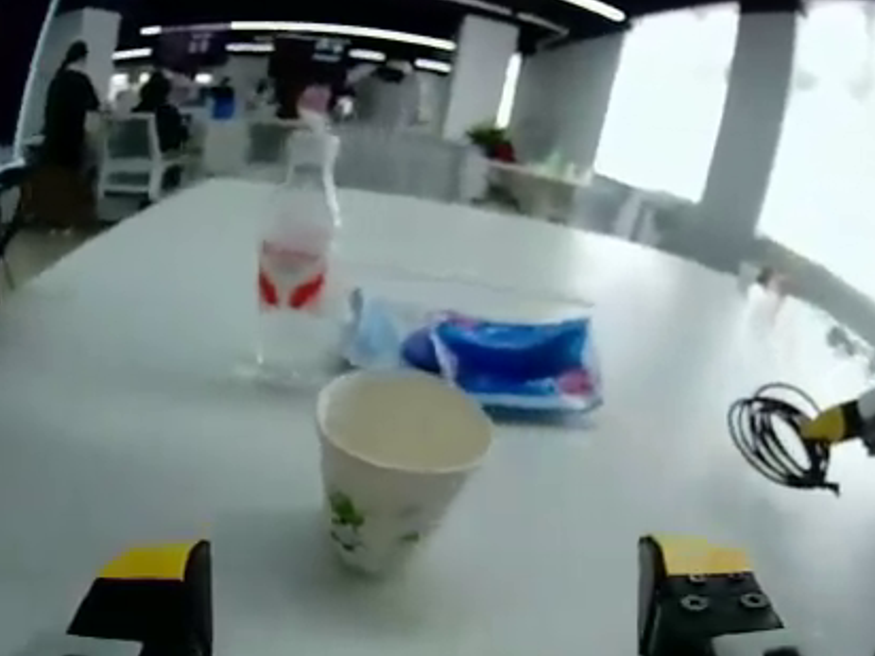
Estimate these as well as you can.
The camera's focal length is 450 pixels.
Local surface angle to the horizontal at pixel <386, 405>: 76 deg
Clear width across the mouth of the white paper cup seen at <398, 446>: 63 millimeters
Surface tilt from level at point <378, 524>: 87 deg
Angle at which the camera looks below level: 25 deg
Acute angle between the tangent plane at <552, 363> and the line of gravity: 25 deg
